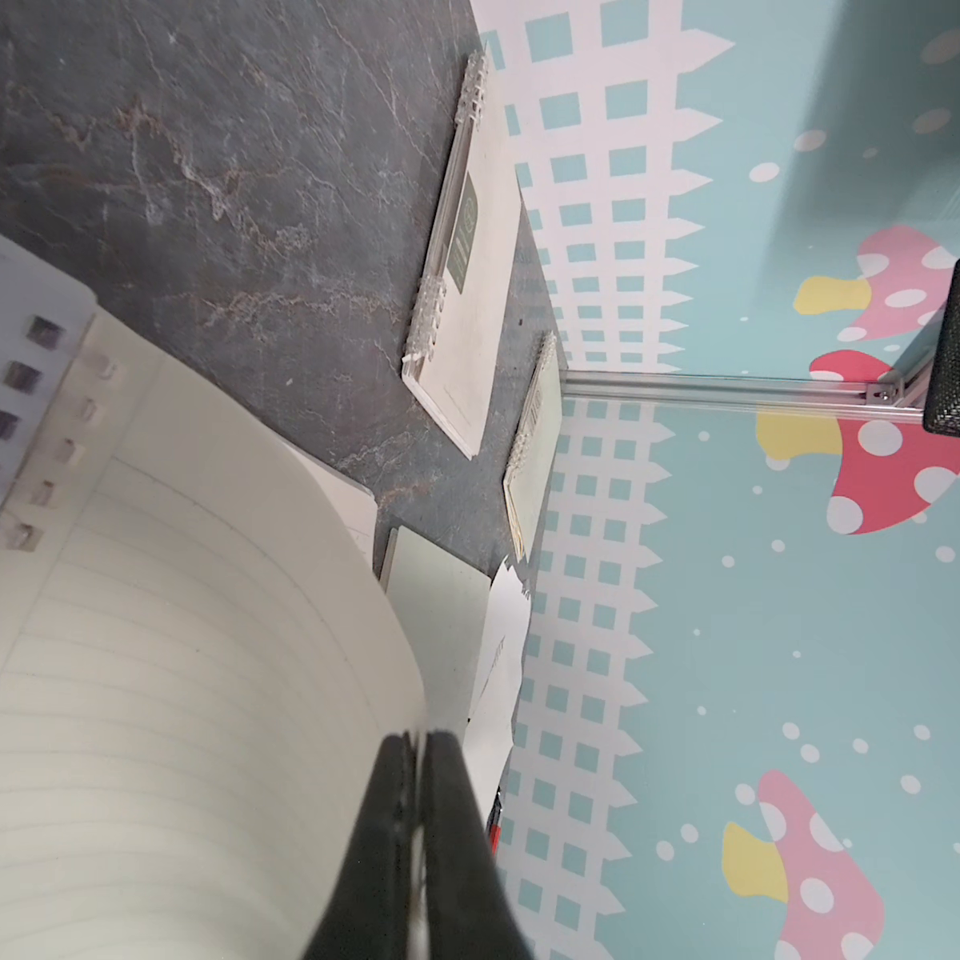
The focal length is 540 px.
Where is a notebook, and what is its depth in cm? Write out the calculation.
Pixel: (465, 285)
Opposite edges: (439, 424), (495, 85)
Span in pixels = sqrt((495 - 439)^2 + (424 - 85)^2) = 344 px
Physical span ≈ 21.5 cm
Depth = focal length * physical span / span in pixels = 540 * 21.5 / 344 = 33.8 cm
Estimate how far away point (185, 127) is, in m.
0.16
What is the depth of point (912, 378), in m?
0.66
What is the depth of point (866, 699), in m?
0.65
